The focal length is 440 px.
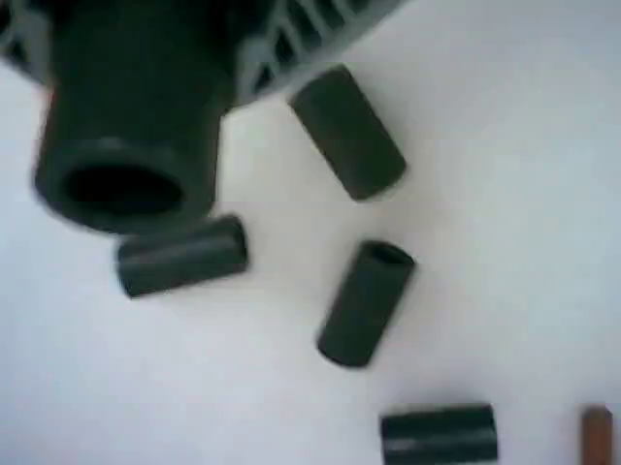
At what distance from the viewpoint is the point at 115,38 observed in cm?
6.1

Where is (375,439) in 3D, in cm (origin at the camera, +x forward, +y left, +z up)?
(24.1, -3.0, -11.4)

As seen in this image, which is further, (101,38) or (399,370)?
(399,370)

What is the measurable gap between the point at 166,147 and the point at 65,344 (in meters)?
0.234

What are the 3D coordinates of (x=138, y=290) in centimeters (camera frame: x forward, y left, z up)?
(25.5, 10.7, -3.3)

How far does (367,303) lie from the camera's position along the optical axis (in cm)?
25.0

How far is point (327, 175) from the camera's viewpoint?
316 mm

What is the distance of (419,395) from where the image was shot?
25.4 cm

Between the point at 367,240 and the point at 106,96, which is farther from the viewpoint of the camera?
the point at 367,240

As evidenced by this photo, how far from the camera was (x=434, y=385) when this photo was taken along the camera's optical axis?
25.8cm

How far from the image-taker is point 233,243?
10.35 inches

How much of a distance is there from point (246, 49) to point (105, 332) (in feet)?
0.744

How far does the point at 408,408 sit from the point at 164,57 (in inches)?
9.33

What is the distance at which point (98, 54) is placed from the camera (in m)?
0.060

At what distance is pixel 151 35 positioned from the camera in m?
0.063
